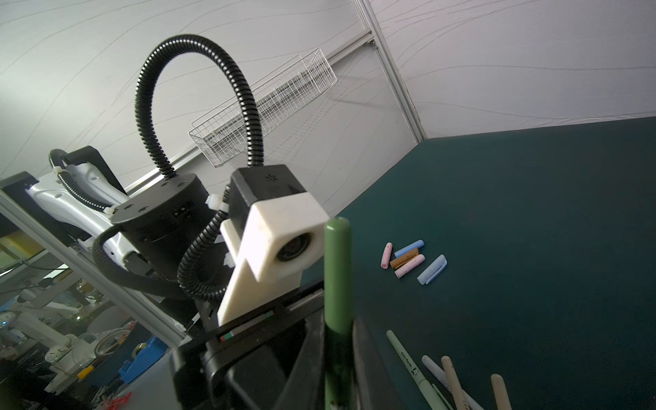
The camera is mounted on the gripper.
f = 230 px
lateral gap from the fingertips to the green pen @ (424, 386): 9.5 centimetres to the right.
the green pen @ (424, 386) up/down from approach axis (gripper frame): 20.2 centimetres down.
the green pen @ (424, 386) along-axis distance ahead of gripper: 7.7 centimetres.
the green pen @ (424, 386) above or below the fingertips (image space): Below.
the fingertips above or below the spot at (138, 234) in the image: Below.
